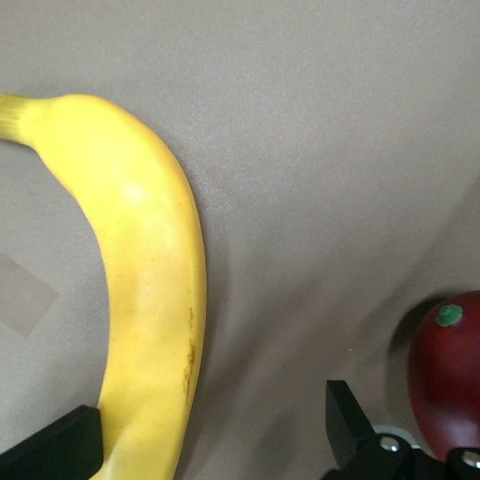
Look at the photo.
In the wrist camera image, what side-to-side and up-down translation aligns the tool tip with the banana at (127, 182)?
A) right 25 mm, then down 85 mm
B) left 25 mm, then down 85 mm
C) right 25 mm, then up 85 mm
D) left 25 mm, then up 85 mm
D
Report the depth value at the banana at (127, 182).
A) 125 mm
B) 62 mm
A
